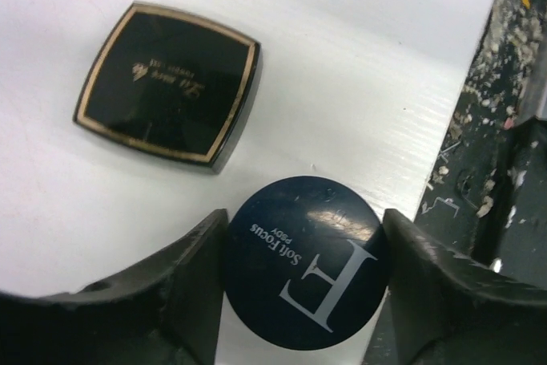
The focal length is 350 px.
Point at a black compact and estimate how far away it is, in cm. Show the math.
Pixel: (167, 94)
Edges: (147, 152), (195, 15)
Apparent size = √((195 − 147)² + (152 − 15)²) = 145 px
Physical size ≈ 6.5 cm
Distance = focal length × physical size ÷ apparent size = 350 × 6.5 ÷ 145 = 15.7 cm
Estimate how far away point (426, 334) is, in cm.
9.1
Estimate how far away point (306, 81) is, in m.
0.172
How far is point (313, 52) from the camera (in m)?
0.175
